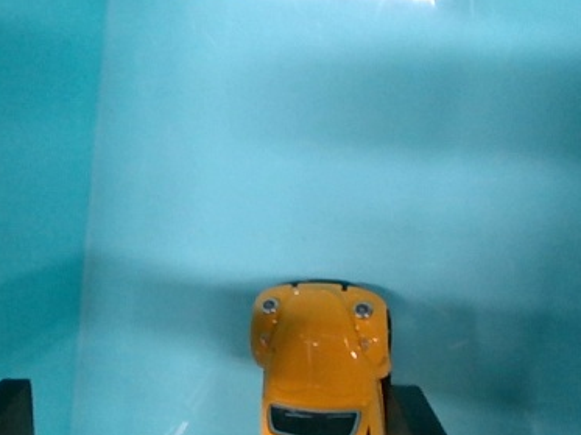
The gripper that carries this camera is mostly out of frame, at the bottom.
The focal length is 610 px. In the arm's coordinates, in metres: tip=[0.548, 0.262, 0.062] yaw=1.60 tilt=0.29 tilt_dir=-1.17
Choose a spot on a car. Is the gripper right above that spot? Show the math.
Car: pixel (318, 331)
Spot straight below the gripper: (255, 345)
Offset right in the picture ≈ 0.022 m
Offset up in the picture ≈ 0.008 m
Picture right, in the arm's axes = (cos(yaw), sin(yaw)) = (cos(1.60), sin(1.60)) = (-0.029, 1.000)
Picture up, in the arm's axes = (-sin(yaw), cos(yaw)) = (-1.000, -0.029)
Move = offset right * picture right + offset up * picture up = 0.022 * (-0.029, 1.000) + 0.008 * (-1.000, -0.029) = (-0.009, 0.022) m
Target = tip + move = (0.548, 0.262) + (-0.009, 0.022) = (0.539, 0.284) m
Distance to move = sqrt((-0.009)^2 + 0.022^2) = 0.024 m
Lined up (within 0.02 m)? 0.024 >= 0.02, so no
